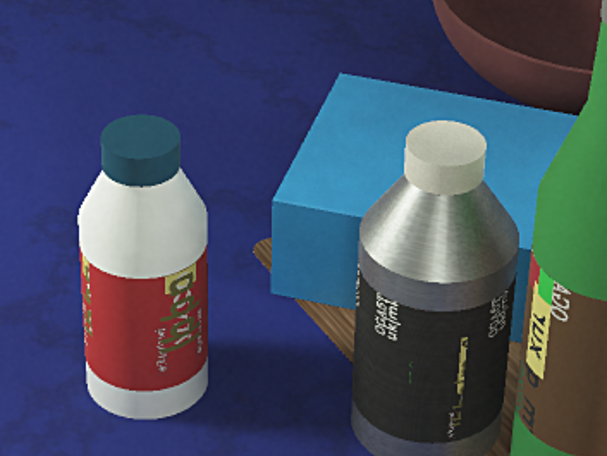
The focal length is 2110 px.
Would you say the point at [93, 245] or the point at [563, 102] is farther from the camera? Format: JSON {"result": "point at [563, 102]"}
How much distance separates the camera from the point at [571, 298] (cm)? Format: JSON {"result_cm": 74.9}
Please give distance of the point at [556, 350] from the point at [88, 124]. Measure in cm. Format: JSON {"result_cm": 34.4}
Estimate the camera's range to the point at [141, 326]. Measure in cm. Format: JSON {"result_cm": 83.2}
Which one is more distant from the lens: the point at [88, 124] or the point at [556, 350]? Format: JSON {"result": "point at [88, 124]"}
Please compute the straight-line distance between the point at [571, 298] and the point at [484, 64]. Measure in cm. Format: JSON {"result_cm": 28.0}
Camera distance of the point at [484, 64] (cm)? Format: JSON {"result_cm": 100.9}
